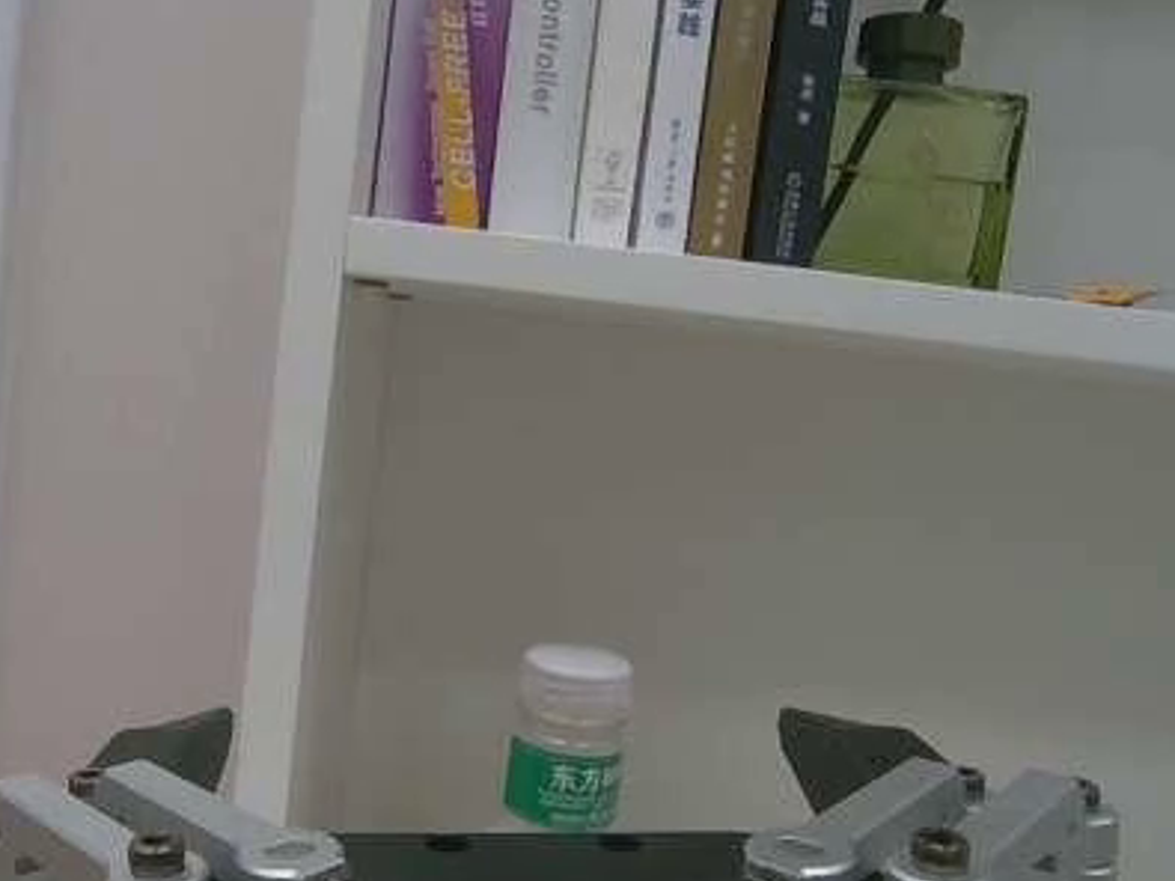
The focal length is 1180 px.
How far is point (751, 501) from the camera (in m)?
0.616
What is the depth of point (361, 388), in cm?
48.3
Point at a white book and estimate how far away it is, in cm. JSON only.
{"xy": [617, 120], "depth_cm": 41.5}
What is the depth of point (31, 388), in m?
0.632
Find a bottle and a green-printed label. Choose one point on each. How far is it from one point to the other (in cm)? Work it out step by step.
Bottle: pixel (572, 692), depth ≈ 40.4 cm
Green-printed label: pixel (551, 790), depth ≈ 40.6 cm
Offset in the image plane ≈ 3.5 cm
Depth offset = 40.6 - 40.4 = 0.2 cm
Total distance = √(offset in the image plane² + depth offset²) = √(3.5² + 0.2²) = 3.5 cm
